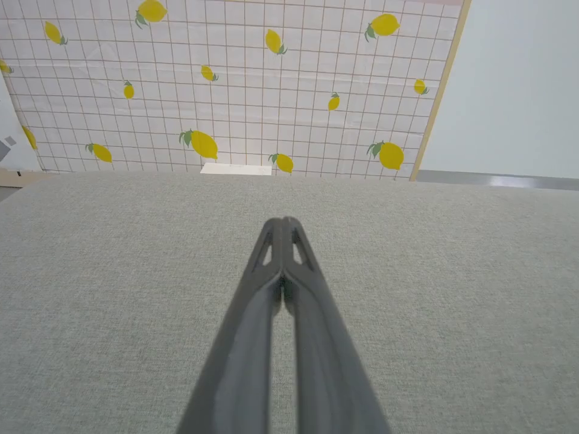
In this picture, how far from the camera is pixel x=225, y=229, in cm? Around 32.1cm
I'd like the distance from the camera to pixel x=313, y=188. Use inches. Around 16.3in
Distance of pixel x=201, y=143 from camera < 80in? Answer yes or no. Yes
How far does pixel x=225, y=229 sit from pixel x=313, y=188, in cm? Around 15.0cm
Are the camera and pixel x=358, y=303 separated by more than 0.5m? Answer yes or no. No
